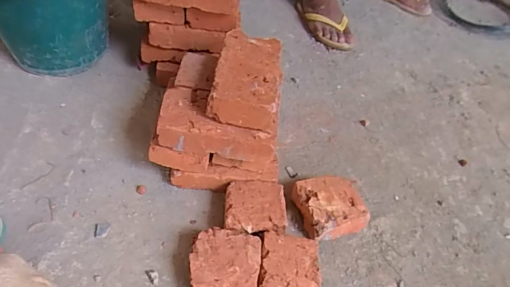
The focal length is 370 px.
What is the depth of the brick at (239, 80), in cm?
63.7
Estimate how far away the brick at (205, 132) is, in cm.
64.0
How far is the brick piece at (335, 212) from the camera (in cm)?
68.0
